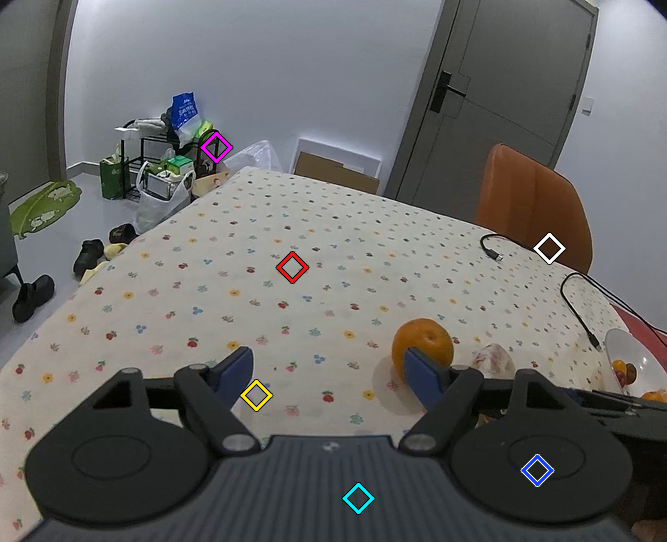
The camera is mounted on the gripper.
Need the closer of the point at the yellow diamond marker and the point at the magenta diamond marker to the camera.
The point at the yellow diamond marker
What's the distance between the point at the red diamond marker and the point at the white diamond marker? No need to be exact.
0.70 meters
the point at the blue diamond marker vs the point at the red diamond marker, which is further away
The point at the red diamond marker
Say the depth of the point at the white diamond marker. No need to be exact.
0.64 meters
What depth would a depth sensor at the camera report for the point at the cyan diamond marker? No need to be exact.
0.04 meters
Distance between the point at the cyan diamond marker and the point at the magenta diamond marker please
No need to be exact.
1.86 meters
